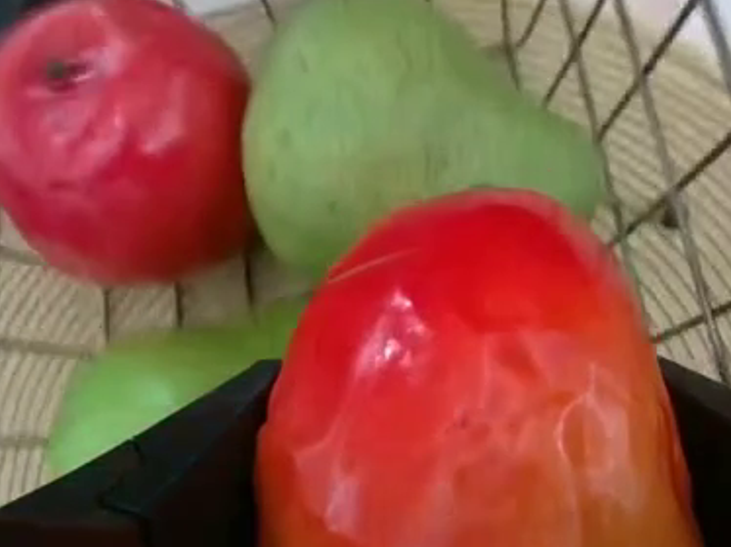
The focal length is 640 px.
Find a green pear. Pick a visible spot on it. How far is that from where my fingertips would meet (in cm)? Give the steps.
Where the fingertips would meet: pixel (455, 391), depth ≈ 11.0 cm
Green pear: pixel (393, 120), depth ≈ 14.8 cm
Ahead = object depth − fingertip depth = 14.8 − 11.0 = 3.8 cm
Right of the fingertips ≈ -1.1 cm
Down from the fingertips ≈ -5.7 cm
Total distance = √(ahead² + right² + down²) = √(3.8² + (-1.1)² + (-5.7)²) = 6.9 cm
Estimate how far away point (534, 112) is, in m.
0.165
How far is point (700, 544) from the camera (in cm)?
8.1
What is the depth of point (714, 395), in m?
0.088
